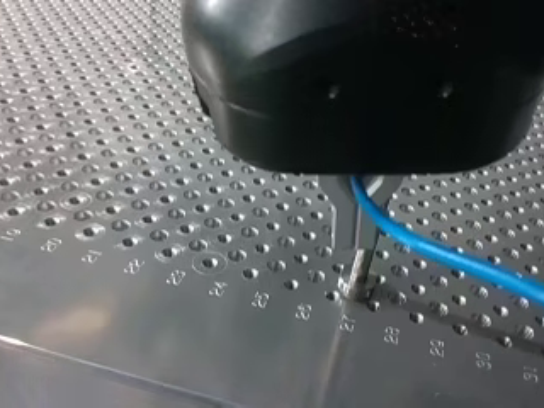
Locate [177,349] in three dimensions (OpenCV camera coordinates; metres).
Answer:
(-0.037, 0.057, 0.204)

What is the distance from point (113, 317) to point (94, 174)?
111 millimetres

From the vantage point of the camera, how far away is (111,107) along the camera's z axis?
1.211 ft

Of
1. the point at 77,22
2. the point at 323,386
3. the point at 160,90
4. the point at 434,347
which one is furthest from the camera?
the point at 77,22

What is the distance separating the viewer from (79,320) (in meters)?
0.21

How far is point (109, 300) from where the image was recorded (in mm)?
223

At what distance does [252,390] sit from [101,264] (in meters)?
0.10

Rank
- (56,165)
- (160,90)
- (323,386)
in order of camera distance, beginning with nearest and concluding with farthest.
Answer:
(323,386) → (56,165) → (160,90)

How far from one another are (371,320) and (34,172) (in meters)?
0.20

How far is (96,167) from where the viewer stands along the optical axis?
30.6cm

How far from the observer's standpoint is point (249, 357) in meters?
0.20

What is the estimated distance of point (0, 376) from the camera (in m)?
0.19

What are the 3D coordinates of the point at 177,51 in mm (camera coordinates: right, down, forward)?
(-83, -136, 475)

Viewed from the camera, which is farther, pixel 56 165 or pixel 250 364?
pixel 56 165

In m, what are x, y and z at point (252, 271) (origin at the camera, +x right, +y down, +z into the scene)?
(-0.009, 0.032, 0.247)

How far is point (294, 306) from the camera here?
0.753 feet

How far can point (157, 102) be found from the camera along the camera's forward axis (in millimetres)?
384

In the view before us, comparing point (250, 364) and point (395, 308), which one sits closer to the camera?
point (250, 364)

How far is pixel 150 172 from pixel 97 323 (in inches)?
4.63

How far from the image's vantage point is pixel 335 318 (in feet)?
0.74

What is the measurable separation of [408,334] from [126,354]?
0.12 metres

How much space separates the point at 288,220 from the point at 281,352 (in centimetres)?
9.3
